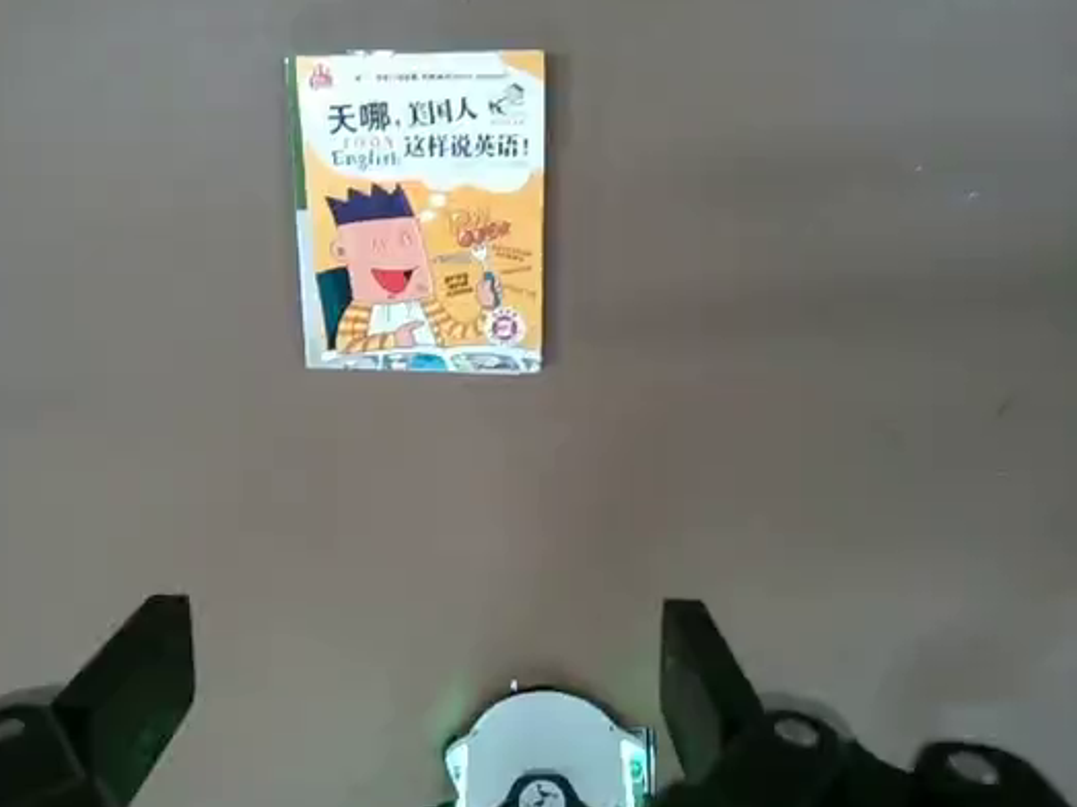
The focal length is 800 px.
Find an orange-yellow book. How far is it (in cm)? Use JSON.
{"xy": [419, 211], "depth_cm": 58.8}
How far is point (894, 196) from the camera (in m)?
0.585
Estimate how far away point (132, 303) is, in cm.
65.7
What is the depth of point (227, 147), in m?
0.611
